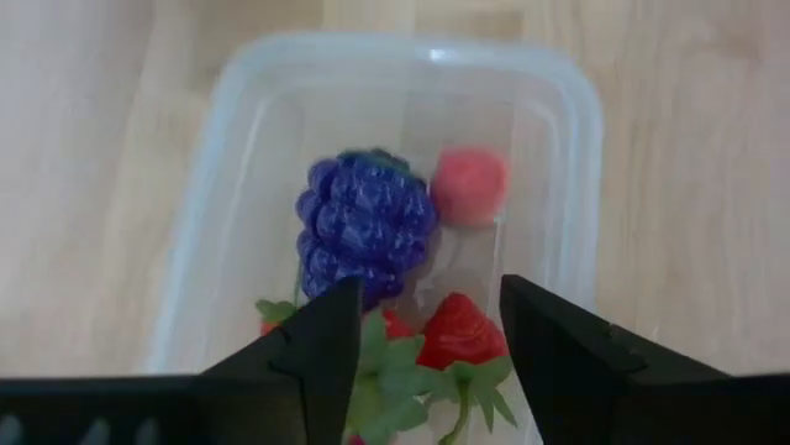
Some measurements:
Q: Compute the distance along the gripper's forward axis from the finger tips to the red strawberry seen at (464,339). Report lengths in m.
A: 0.011 meters.
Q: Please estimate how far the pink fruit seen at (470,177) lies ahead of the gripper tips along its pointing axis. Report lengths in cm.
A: 4.0 centimeters.
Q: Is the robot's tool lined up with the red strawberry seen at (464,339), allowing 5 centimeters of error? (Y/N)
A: Y.
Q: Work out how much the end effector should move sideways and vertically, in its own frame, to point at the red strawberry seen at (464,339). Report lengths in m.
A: 0.011 meters to the right; 0.022 meters down.
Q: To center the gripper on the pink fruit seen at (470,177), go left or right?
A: Right.
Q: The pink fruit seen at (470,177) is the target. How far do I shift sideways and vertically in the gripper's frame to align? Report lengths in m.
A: 0.015 meters to the right; 0.024 meters up.
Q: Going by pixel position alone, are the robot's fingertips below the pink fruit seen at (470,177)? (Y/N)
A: Y.
